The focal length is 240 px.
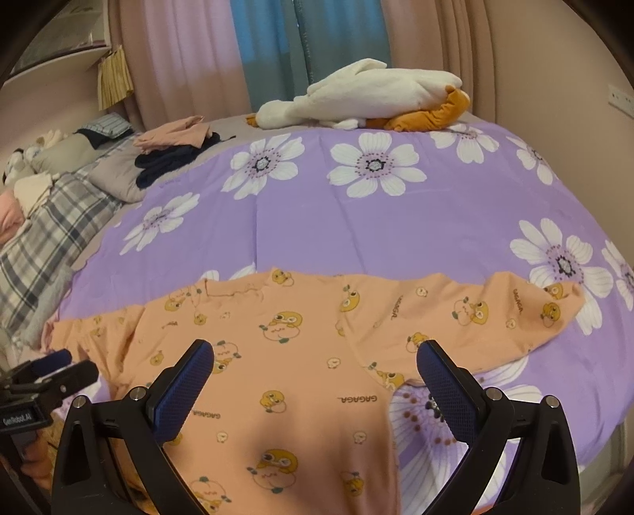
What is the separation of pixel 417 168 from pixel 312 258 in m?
0.37

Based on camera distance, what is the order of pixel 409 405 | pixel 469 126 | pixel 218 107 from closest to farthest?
pixel 409 405 → pixel 469 126 → pixel 218 107

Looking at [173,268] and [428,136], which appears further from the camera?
[428,136]

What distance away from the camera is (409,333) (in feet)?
0.78

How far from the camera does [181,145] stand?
650 mm

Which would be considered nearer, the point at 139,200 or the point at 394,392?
the point at 394,392

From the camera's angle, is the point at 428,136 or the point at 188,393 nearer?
the point at 188,393

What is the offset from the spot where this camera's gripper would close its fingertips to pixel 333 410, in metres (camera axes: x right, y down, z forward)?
(0.014, 0.087, 0.064)

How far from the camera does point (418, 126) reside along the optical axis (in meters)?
0.54

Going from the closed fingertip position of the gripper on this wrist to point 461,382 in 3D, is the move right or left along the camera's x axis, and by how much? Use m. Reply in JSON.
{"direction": "right", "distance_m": 0.051}

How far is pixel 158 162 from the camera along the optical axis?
2.146ft

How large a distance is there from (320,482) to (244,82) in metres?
1.63

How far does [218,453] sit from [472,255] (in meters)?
0.40

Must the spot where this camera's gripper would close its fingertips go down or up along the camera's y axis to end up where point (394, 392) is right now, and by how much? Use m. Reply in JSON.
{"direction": "down", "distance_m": 0.067}

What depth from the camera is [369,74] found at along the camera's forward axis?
499mm

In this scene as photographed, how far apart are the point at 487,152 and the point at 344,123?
0.43m

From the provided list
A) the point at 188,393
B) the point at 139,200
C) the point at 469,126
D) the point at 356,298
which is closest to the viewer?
the point at 188,393

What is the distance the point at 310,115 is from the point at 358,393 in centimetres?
82.3

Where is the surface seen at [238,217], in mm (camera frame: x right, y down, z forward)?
(-159, -112, 476)

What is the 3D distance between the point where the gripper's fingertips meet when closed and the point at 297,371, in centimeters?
11.8

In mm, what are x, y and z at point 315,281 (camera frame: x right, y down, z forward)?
(-1, 11, 309)

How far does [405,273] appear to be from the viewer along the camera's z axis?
0.31 meters

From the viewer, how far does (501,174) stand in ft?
1.49

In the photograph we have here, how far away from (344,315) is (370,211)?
0.743ft

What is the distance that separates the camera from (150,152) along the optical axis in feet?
2.09

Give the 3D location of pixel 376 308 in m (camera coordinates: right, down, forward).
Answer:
(0.066, 0.040, 0.263)

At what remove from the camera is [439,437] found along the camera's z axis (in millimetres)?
158
